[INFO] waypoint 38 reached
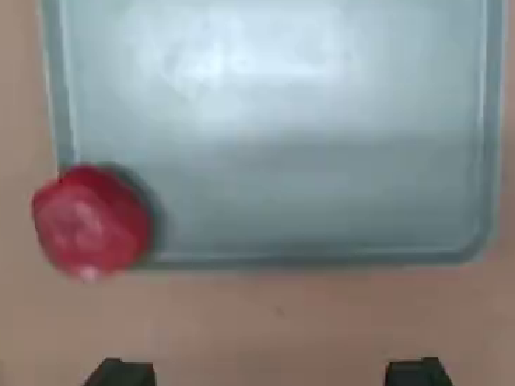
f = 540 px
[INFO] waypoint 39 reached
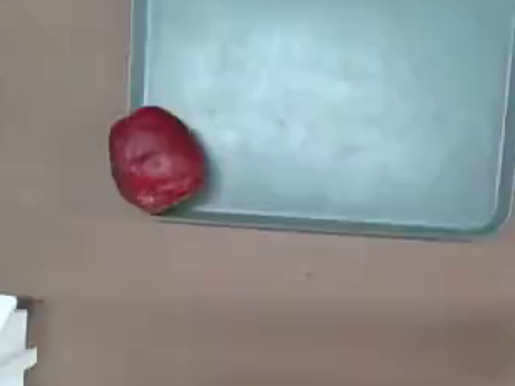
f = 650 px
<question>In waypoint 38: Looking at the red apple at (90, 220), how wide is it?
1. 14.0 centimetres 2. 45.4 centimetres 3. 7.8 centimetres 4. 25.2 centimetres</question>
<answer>3. 7.8 centimetres</answer>
